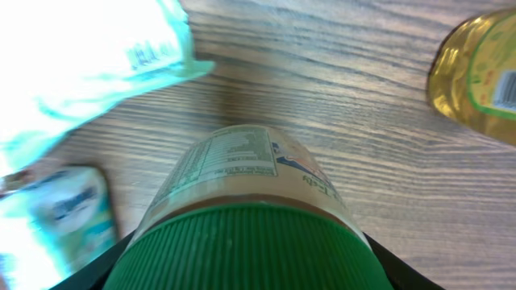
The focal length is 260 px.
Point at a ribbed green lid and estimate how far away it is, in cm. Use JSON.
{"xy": [247, 246], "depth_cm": 5.2}
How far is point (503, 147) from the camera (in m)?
0.171
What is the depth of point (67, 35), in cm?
11.6
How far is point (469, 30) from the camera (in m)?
0.138
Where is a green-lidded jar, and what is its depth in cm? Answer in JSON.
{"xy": [247, 226], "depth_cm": 5.6}
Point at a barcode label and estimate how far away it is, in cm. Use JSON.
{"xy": [504, 99], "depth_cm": 11.0}
